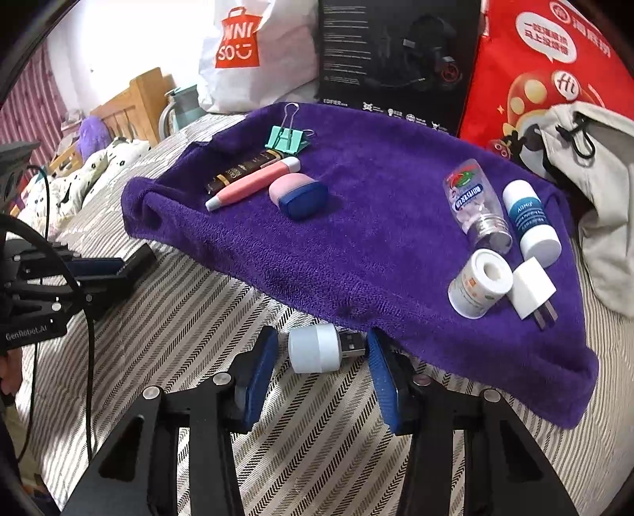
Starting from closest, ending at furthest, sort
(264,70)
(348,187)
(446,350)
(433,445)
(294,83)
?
(433,445)
(446,350)
(348,187)
(264,70)
(294,83)

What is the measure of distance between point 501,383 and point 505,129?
0.263 meters

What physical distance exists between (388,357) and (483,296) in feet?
0.205

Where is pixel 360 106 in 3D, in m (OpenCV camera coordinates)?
(0.056, -0.234, 0.289)

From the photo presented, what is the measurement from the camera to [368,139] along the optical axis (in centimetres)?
23.0

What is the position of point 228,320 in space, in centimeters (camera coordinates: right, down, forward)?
(-5.4, 3.0, 13.2)

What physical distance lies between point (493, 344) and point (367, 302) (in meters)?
0.060

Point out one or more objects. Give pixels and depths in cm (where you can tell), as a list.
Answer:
- white-and-blue bottle (531,218)
- clear candy bottle (474,203)
- white tape roll (480,284): 10.4 cm
- white charger plug (533,288)
- small white USB light (317,348): 10.1 cm

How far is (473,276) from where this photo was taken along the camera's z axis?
107 millimetres

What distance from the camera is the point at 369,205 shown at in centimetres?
17.8

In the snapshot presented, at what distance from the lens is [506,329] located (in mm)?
115

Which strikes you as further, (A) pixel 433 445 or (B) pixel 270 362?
(B) pixel 270 362

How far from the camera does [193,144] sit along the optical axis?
0.600 ft

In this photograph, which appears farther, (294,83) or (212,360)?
(294,83)

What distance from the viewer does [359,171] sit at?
0.204m

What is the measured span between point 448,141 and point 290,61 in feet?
0.803

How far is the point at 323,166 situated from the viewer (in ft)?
0.689

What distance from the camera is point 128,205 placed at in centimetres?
15.2
